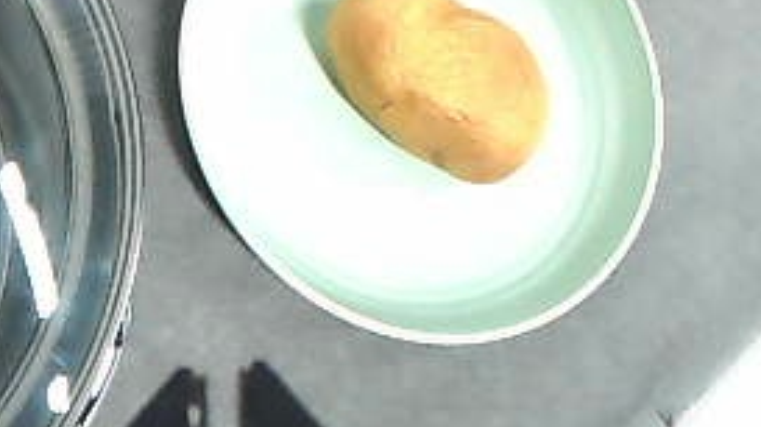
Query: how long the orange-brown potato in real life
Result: 0.093 m
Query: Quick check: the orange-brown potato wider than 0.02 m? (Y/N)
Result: Y
